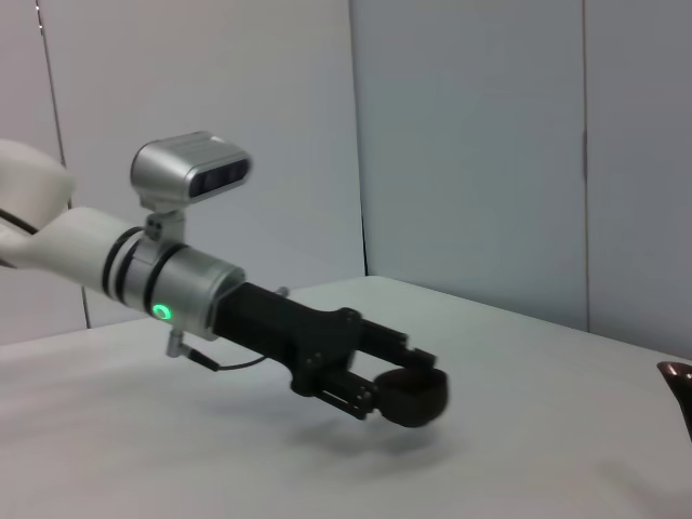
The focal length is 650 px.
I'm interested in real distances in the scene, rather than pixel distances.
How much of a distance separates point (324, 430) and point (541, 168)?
0.39 meters

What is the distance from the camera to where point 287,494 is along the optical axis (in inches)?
15.92

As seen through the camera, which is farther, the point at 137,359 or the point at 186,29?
the point at 186,29

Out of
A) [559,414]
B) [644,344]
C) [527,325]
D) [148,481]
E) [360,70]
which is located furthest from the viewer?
[360,70]

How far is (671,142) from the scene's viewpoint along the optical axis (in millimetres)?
576

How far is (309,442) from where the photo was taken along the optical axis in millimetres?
471

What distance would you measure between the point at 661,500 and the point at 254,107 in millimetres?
690

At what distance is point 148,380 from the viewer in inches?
24.53

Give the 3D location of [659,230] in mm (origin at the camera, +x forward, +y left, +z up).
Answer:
(601, -278, 28)

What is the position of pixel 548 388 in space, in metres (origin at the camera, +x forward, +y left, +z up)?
(0.540, -0.160, -0.105)

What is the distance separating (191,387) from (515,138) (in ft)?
1.42

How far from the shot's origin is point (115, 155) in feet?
2.65

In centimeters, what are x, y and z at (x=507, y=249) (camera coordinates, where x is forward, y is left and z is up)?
(76.9, -18.1, 1.4)

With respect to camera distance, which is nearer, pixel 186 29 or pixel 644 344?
pixel 644 344

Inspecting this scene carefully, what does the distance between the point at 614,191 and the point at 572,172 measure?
0.05m

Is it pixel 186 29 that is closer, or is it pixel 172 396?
pixel 172 396

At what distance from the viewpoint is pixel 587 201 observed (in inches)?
26.12

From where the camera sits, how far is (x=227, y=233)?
35.22 inches

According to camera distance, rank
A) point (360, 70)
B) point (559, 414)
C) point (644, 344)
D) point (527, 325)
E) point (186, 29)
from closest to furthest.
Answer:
point (559, 414) → point (644, 344) → point (527, 325) → point (186, 29) → point (360, 70)

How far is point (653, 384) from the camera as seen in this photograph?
0.53 m

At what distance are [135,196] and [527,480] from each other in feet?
2.00

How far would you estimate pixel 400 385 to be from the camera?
43.1 centimetres

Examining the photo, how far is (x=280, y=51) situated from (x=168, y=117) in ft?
0.59
